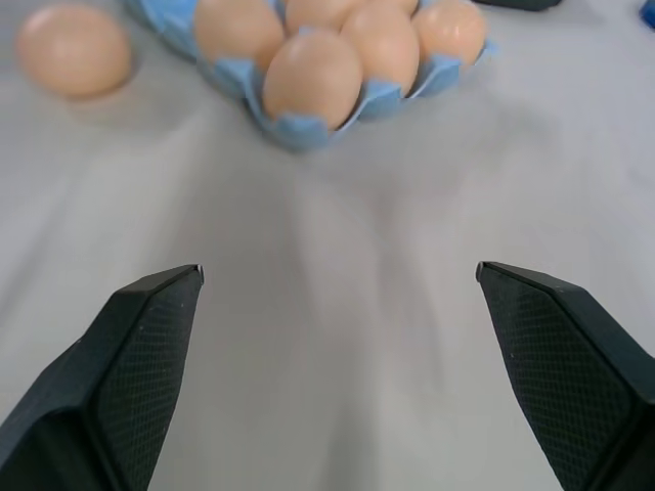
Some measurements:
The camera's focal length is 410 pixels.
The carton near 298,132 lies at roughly 18.3 centimeters from the camera.
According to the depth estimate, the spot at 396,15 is 19.5 centimeters from the camera.
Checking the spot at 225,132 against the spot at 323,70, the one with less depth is the spot at 323,70.
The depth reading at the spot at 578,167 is 21.9 centimeters.
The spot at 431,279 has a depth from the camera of 16.4 centimeters.
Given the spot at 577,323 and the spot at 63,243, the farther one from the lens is the spot at 63,243.
